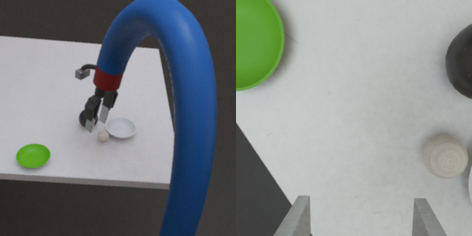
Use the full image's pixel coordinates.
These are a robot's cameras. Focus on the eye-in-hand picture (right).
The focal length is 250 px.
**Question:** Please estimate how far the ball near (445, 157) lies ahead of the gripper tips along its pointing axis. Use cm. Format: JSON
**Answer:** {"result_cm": 7.3}

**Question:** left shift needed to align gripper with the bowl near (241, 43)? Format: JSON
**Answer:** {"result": true}

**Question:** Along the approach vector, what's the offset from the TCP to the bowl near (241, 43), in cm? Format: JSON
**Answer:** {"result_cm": 13.9}

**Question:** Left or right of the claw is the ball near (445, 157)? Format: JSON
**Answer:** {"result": "right"}

